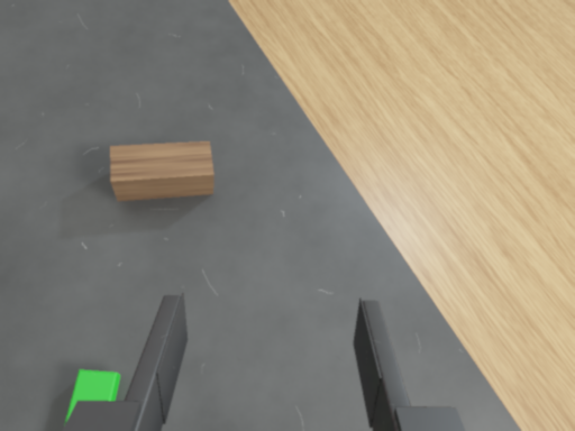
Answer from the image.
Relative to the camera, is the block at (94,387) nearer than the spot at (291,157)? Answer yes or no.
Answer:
Yes
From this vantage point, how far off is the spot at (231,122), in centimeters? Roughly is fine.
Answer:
42 cm
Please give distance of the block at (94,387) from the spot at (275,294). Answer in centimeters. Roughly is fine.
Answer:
14 cm
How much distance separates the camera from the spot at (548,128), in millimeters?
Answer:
1647 mm
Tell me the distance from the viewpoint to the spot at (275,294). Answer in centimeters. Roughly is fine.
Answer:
35 cm
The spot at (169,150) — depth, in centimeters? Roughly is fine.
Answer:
36 cm
